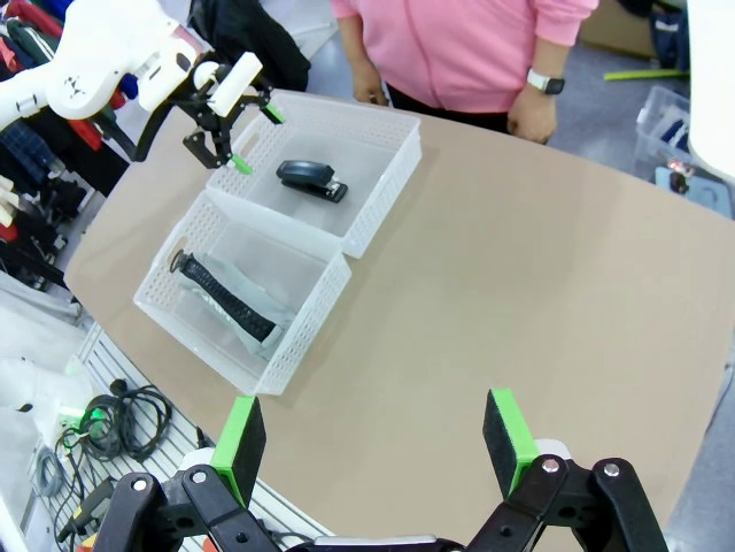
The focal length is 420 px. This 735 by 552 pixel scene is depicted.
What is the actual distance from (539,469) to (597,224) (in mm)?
492

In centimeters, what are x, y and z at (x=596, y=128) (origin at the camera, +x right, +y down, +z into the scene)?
(101.3, -68.9, 157.4)

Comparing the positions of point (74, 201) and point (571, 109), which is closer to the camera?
point (571, 109)

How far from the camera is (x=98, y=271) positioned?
0.761 m

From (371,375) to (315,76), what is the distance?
2312 mm

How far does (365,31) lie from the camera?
27.82 inches

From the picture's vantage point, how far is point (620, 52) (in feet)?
5.593

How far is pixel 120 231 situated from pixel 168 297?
0.290m

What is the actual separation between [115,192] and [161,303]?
1.409 feet

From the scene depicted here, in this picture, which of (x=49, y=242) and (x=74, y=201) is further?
(x=74, y=201)

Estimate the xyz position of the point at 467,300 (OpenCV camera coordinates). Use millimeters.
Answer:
(123, 21, 507)

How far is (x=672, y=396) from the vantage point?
0.381 m

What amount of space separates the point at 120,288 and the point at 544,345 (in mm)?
742

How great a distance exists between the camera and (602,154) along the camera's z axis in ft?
4.986

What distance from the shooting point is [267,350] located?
1.840 feet

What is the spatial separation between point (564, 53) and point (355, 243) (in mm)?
466

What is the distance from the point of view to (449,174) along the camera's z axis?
588mm

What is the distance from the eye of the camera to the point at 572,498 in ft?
0.280

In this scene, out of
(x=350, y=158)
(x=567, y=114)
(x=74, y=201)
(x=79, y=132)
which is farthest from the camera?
(x=74, y=201)

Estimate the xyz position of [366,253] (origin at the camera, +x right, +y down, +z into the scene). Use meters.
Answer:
(-0.002, -0.042, 0.577)

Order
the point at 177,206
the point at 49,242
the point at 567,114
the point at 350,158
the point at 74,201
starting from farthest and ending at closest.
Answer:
the point at 74,201
the point at 49,242
the point at 567,114
the point at 177,206
the point at 350,158

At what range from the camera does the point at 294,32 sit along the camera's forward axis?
2.643 m
